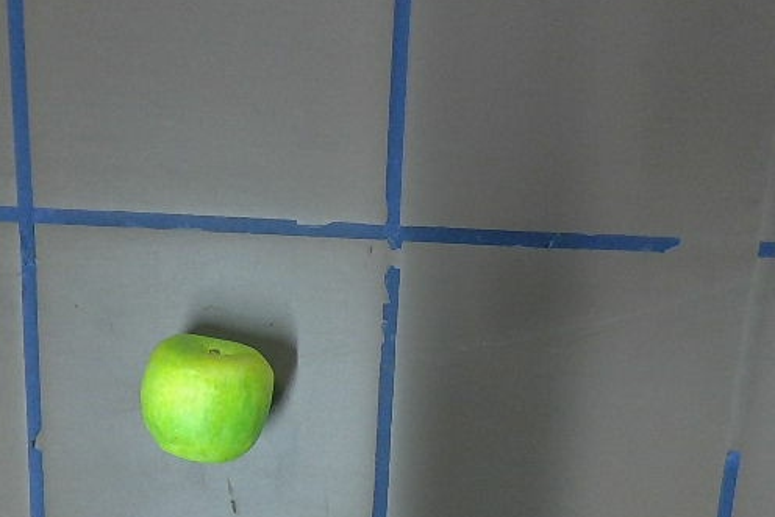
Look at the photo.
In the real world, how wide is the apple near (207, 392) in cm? 7.6 cm.
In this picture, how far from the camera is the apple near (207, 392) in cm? 41.6 cm.
